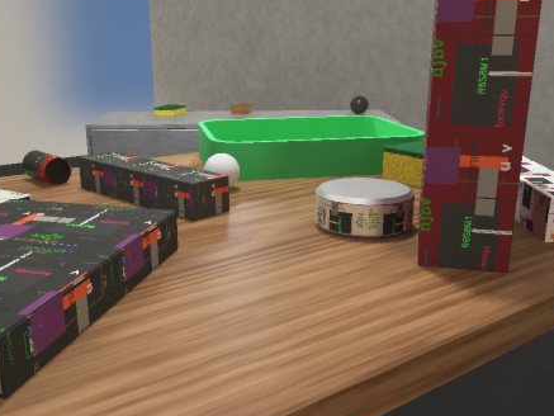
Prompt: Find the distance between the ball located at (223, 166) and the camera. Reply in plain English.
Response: The ball located at (223, 166) sits 0.653 meters from the camera.

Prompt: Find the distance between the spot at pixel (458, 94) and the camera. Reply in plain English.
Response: The spot at pixel (458, 94) sits 0.417 meters from the camera.

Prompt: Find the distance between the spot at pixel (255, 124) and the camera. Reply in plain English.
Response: The spot at pixel (255, 124) sits 0.909 meters from the camera.

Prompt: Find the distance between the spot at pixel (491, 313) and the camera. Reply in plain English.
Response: The spot at pixel (491, 313) sits 0.376 meters from the camera.

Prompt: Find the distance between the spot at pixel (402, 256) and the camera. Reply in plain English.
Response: The spot at pixel (402, 256) sits 0.472 meters from the camera.

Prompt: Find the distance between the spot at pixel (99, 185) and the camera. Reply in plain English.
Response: The spot at pixel (99, 185) sits 0.653 meters from the camera.

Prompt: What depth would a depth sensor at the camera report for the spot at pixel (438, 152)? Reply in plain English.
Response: The photo places the spot at pixel (438, 152) at a depth of 0.429 meters.

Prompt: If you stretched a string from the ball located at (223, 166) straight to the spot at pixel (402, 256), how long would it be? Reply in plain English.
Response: The segment joining the ball located at (223, 166) and the spot at pixel (402, 256) has a length of 0.250 meters.

